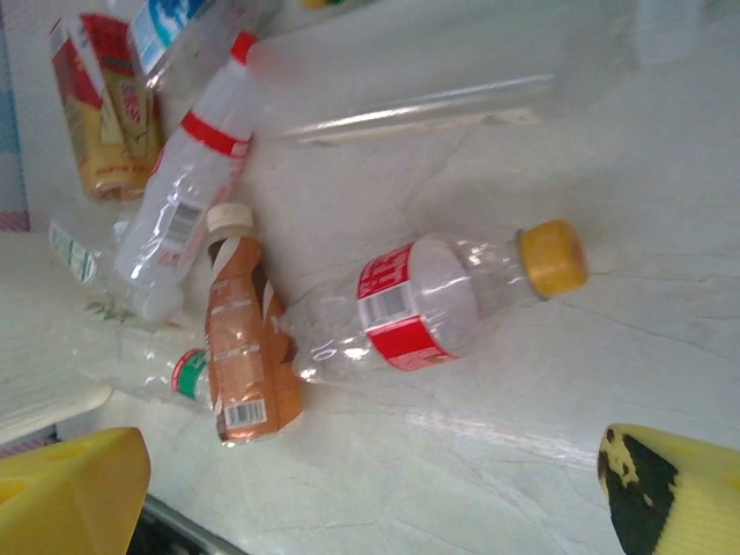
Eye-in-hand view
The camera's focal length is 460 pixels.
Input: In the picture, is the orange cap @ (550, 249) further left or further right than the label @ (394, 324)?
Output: right
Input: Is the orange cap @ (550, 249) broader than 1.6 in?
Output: no
